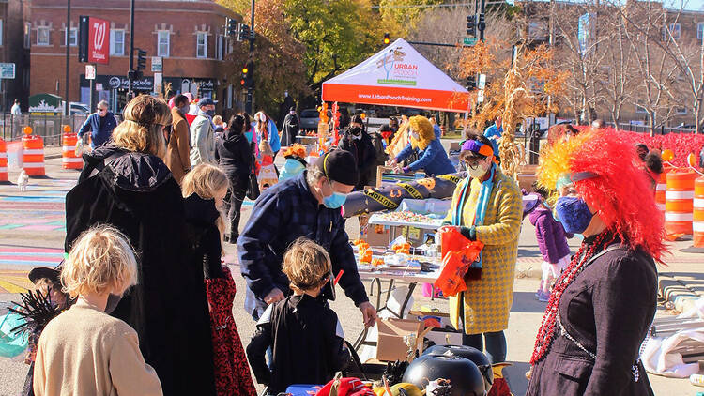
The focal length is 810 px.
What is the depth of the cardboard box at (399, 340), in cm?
557.8
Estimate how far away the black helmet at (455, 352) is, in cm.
457.0
